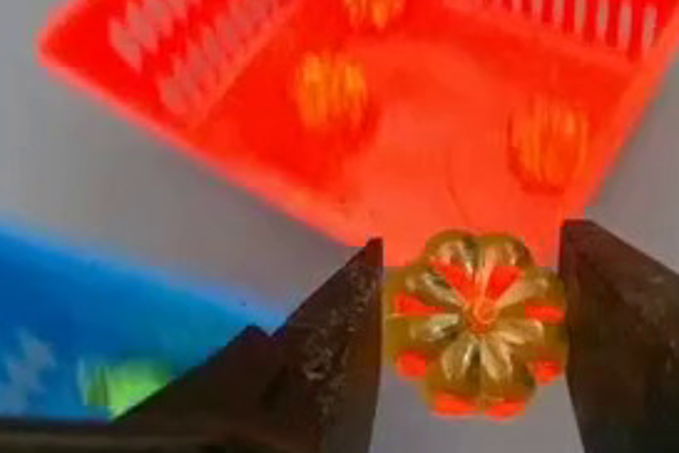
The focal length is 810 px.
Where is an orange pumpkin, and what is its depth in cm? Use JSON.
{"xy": [478, 322], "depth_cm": 9.6}
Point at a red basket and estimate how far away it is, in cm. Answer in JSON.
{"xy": [391, 6], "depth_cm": 26.5}
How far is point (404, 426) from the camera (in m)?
0.197
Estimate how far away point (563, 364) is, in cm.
9.6
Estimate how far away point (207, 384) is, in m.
0.065
